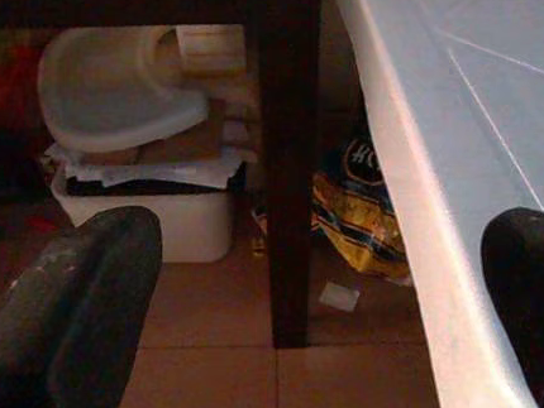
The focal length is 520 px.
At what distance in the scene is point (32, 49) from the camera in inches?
37.31

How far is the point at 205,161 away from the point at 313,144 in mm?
362

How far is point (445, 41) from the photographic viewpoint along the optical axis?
0.246 meters

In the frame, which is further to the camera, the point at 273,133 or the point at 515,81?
the point at 273,133

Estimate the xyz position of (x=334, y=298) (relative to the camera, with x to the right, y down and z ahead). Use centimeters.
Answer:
(11.9, 18.0, 95.9)

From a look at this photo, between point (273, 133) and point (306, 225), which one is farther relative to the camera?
point (306, 225)

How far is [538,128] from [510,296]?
12.6 centimetres

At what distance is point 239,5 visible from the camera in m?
0.460

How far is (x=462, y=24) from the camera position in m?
0.258

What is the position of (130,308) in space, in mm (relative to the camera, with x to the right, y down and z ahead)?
(-24, 18, 87)

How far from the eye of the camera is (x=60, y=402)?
0.203ft

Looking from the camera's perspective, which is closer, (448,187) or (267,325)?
(448,187)

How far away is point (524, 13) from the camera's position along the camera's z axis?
267mm

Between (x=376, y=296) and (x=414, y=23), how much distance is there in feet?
2.491

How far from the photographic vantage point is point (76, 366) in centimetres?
6.6

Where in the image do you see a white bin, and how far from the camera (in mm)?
(192, 228), 994 mm

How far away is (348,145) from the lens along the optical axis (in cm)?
87.9

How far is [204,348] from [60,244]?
2.842ft
